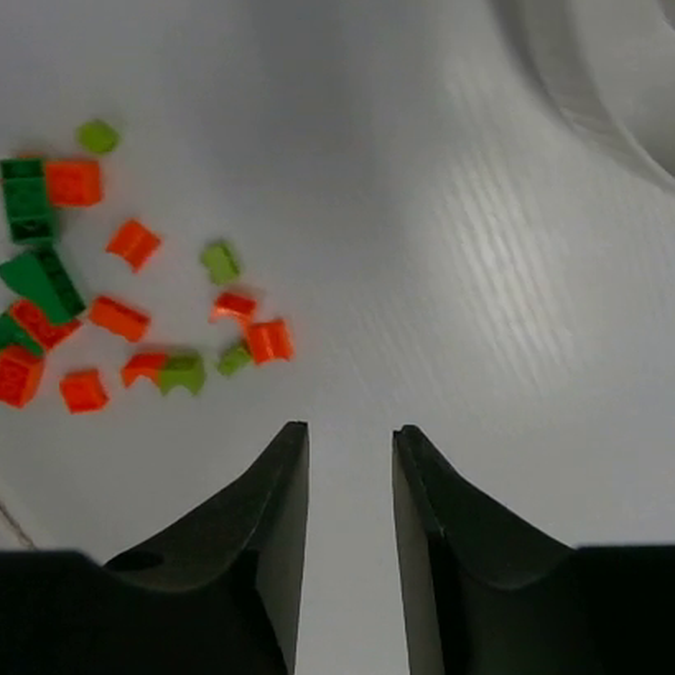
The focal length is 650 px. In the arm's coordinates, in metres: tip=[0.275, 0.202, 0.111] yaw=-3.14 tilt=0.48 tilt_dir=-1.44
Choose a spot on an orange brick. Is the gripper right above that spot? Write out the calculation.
Orange brick: pixel (17, 369)
Where the gripper would land: (372, 279)
Error right in the image ≈ -0.153 m
Error up in the image ≈ -0.040 m
Image right, in the arm's axes = (cos(yaw), sin(yaw)) = (cos(-3.14), sin(-3.14)) = (-1.000, -0.002)
Image up, in the arm's axes = (-sin(yaw), cos(yaw)) = (0.002, -1.000)
Move = error right · image right + error up · image up = -0.153 · (-1.000, -0.002) + (-0.040) · (0.002, -1.000) = (0.153, 0.040) m
Target = tip + move = (0.275, 0.202) + (0.153, 0.040) = (0.428, 0.242) m
Length of the move = √(0.153² + 0.040²) = 0.158 m
Lined up (within 0.02 m)? 0.158 ≥ 0.02, so no
